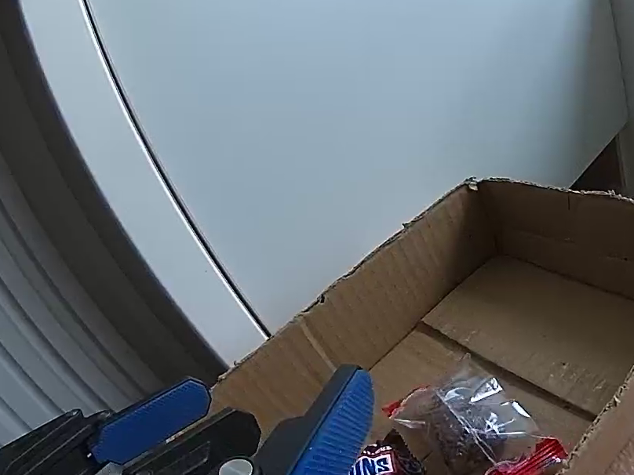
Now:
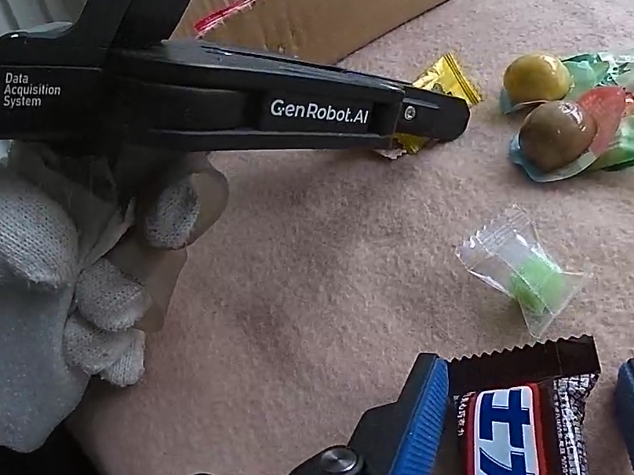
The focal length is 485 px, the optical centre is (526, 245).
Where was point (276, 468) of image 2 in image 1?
out of view
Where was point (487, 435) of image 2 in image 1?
out of view
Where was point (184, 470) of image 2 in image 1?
out of view
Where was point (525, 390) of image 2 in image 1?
out of view
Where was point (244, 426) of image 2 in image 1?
out of view
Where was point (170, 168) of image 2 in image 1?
out of view
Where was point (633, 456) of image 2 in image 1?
on the gripper
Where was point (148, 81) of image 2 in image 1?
moved
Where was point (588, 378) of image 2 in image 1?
out of view
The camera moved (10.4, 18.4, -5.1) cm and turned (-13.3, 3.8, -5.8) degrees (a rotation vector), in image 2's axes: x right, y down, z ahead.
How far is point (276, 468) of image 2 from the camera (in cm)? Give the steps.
Match in image 1: out of view, so can't triangulate
Depth by eye ≈ 11.2 cm
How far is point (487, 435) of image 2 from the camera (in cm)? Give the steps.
Match in image 1: out of view, so can't triangulate
Depth by eye ≈ 10.5 cm
